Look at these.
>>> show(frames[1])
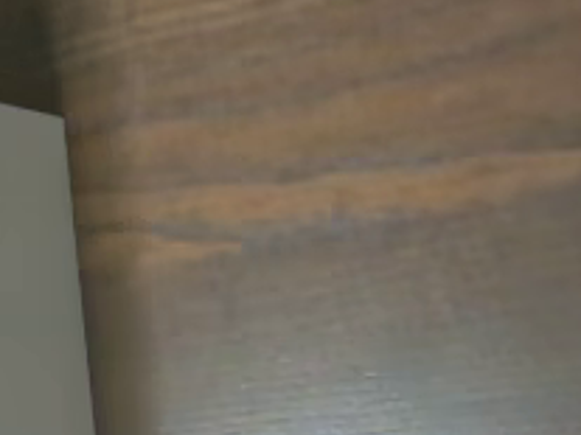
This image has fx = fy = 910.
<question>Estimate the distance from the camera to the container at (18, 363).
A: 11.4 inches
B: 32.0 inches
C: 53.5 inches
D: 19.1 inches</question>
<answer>A</answer>
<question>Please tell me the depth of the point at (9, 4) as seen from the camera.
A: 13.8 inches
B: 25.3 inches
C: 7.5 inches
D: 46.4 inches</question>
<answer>A</answer>
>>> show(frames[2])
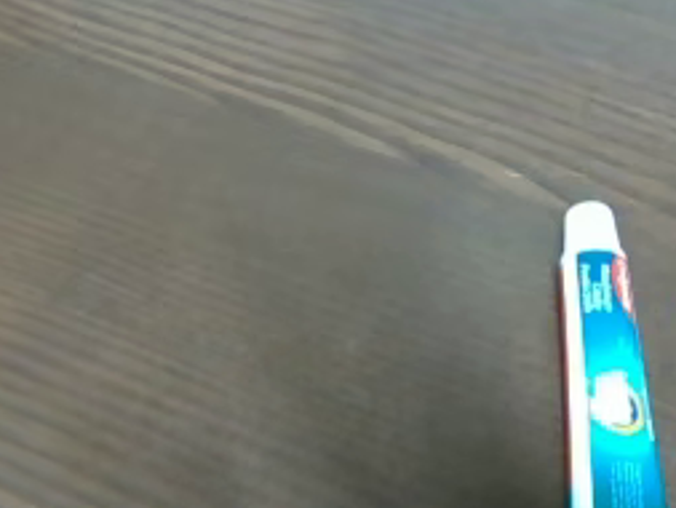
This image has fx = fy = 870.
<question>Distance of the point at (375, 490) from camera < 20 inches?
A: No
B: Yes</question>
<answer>B</answer>
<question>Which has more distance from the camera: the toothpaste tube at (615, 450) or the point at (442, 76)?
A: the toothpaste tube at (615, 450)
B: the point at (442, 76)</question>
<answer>B</answer>
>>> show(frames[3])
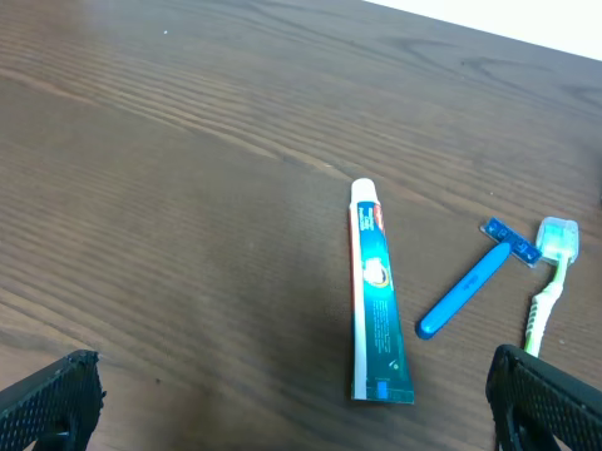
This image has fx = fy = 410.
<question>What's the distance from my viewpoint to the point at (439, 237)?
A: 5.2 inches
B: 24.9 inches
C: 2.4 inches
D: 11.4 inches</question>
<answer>D</answer>
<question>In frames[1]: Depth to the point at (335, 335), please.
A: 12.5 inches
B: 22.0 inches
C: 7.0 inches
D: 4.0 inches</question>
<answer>A</answer>
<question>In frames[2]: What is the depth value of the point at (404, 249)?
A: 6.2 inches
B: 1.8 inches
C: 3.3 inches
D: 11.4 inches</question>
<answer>D</answer>
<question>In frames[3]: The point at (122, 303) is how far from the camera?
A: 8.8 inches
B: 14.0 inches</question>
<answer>A</answer>
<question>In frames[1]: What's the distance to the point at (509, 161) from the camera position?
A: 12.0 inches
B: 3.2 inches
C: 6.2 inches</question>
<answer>A</answer>
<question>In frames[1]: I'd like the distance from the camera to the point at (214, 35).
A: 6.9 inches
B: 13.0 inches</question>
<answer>B</answer>
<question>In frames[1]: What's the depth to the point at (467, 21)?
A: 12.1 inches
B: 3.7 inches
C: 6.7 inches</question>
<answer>A</answer>
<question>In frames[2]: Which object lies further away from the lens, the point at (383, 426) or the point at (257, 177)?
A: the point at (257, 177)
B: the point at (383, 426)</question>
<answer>A</answer>
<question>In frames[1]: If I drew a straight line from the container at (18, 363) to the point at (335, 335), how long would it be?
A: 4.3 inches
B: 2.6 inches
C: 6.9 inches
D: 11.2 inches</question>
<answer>A</answer>
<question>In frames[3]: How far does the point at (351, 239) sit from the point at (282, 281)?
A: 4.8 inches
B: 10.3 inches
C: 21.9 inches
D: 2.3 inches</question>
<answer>D</answer>
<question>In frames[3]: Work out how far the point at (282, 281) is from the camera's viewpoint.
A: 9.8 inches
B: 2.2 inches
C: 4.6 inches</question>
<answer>A</answer>
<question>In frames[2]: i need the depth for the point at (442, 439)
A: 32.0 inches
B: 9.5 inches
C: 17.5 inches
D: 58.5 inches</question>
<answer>B</answer>
